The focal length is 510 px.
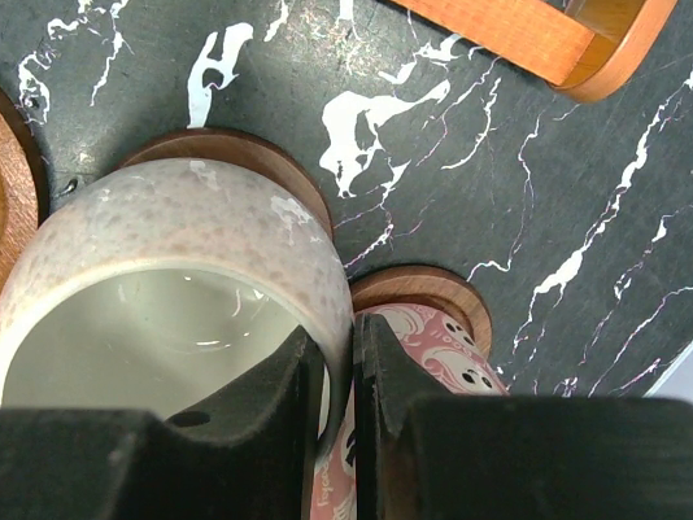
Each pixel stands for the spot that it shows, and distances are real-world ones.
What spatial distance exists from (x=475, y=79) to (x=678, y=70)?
3.58 inches

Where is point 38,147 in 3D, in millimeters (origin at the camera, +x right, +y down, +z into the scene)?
(-102, -37, 173)

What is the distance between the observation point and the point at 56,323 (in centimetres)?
13.2

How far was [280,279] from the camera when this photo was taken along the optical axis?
112 mm

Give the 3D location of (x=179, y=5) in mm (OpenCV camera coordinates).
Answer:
(-52, -80, 163)

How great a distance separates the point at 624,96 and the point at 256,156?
0.152 meters

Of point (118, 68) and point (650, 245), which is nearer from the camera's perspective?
point (118, 68)

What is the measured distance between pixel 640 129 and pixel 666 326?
0.396ft

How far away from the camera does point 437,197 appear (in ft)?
0.690

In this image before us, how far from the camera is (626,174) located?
0.223 metres

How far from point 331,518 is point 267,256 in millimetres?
80

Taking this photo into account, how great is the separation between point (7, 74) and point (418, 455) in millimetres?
184

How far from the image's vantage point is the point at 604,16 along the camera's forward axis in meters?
0.164

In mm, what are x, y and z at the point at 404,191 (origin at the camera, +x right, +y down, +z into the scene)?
(23, -28, 206)

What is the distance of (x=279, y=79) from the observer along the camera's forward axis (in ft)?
0.584

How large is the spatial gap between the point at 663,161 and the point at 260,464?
0.241 m

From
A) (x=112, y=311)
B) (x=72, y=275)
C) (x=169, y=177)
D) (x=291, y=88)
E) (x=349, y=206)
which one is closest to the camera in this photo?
(x=72, y=275)

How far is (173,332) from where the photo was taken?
0.575 feet

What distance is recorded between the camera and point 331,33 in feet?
0.573

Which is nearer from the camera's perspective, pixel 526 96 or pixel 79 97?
pixel 79 97

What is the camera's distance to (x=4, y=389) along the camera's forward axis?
107 millimetres

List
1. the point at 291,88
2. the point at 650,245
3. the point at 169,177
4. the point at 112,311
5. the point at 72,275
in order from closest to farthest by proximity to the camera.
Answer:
the point at 72,275 → the point at 169,177 → the point at 112,311 → the point at 291,88 → the point at 650,245

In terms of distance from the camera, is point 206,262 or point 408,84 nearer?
point 206,262
